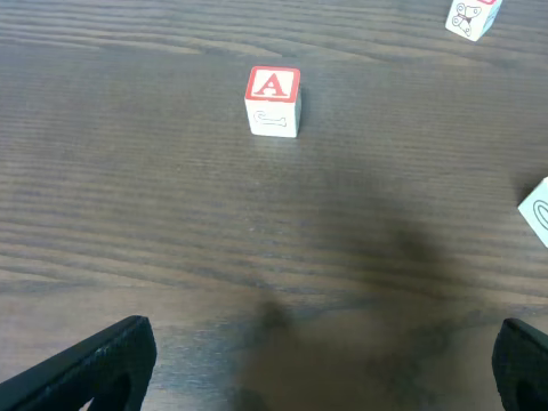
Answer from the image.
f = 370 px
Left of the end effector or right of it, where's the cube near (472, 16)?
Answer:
right
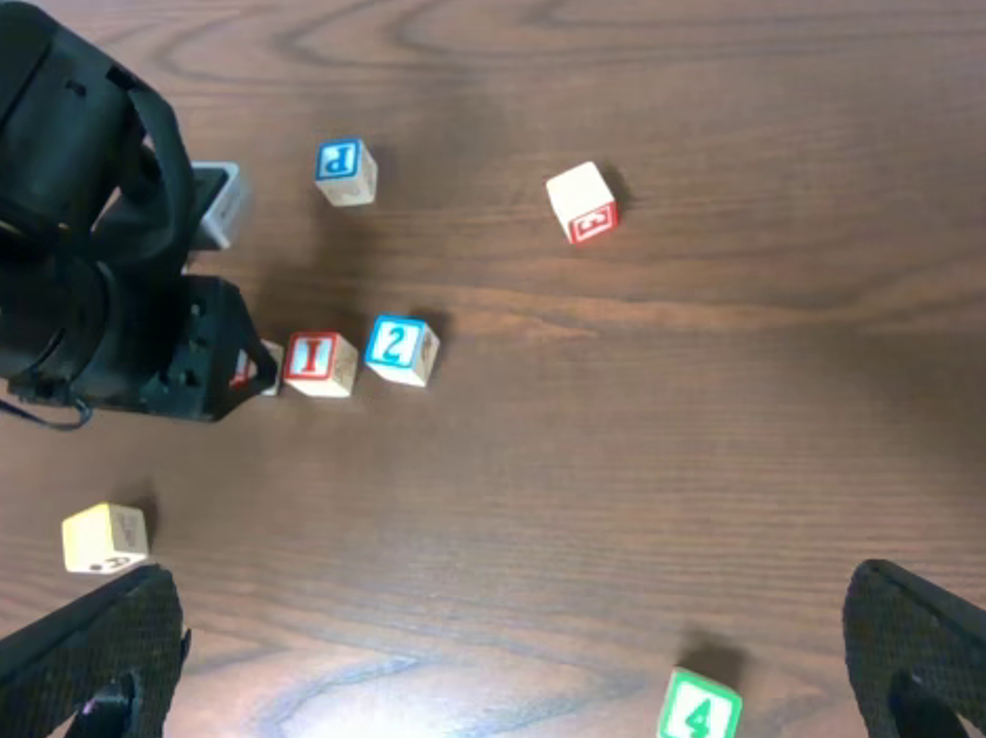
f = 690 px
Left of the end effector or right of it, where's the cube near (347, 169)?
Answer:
left
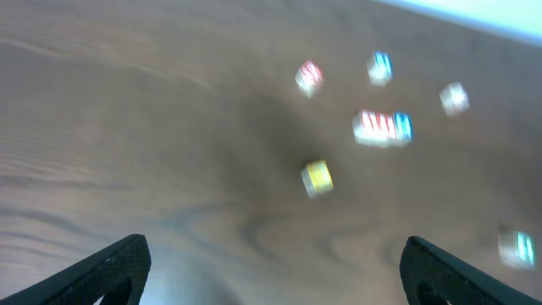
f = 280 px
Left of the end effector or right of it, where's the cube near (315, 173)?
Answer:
right
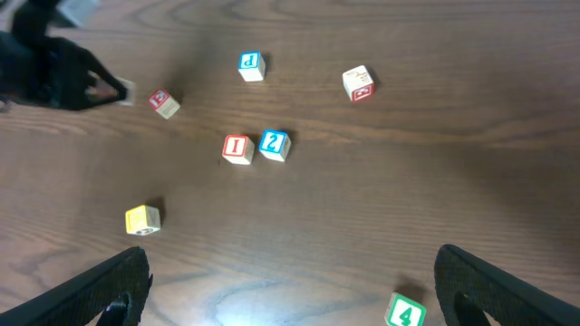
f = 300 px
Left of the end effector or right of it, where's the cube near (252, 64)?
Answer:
left
